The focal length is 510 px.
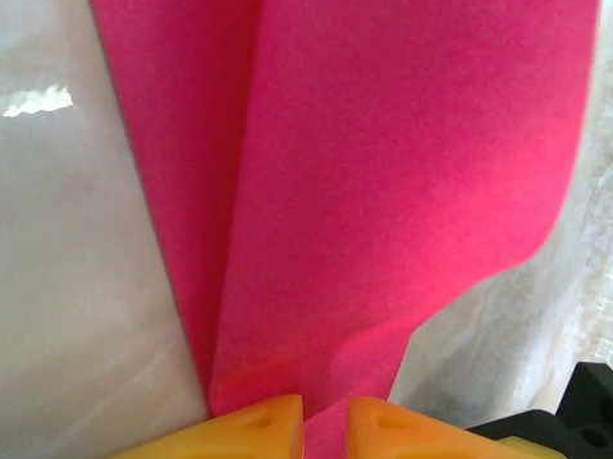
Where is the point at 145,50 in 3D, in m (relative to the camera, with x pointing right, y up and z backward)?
(-0.019, 0.021, -0.061)

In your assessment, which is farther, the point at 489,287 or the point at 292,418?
the point at 489,287

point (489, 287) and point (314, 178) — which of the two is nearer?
point (314, 178)

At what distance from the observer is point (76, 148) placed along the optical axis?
0.194ft

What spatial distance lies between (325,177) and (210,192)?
0.019m

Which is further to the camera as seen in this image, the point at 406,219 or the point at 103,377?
the point at 406,219

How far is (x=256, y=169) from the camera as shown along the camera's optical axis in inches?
2.90

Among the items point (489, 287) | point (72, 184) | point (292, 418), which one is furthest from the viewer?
point (489, 287)

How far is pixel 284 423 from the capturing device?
7.8 centimetres

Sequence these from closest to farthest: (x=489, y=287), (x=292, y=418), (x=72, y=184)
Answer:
(x=72, y=184), (x=292, y=418), (x=489, y=287)

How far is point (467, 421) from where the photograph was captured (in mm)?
165

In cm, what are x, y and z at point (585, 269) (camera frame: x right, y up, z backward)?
(13.3, -1.9, -23.5)

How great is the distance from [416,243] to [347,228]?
0.018 metres

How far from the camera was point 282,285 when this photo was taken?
3.21 inches

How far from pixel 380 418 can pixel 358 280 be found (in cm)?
2.4

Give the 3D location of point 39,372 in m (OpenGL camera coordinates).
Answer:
(-0.032, -0.017, -0.061)

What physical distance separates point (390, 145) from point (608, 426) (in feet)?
0.275

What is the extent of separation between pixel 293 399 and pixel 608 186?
0.708ft

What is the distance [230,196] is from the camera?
73mm

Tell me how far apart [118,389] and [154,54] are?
1.75 inches

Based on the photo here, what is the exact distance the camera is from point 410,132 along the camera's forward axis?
89mm

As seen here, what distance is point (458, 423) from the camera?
0.160 metres

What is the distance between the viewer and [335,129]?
80mm
